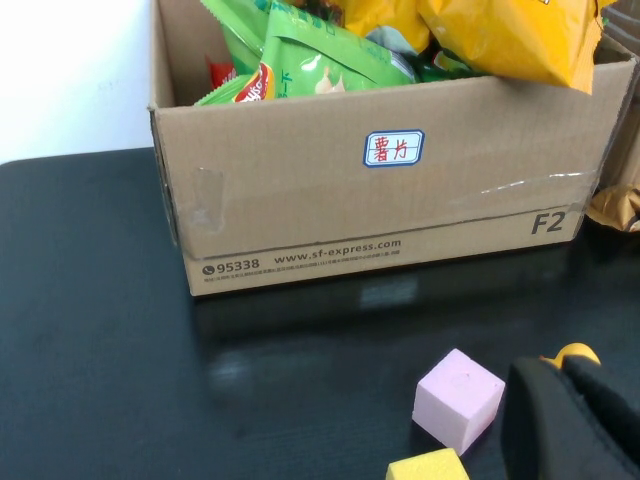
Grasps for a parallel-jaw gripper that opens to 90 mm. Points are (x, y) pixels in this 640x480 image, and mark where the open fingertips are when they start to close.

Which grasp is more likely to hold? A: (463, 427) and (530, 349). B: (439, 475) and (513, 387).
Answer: B

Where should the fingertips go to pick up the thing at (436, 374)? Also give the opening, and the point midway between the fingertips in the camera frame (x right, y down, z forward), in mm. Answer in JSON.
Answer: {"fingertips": [[400, 438], [504, 387]], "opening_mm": 78, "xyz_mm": [83, 99, 365]}

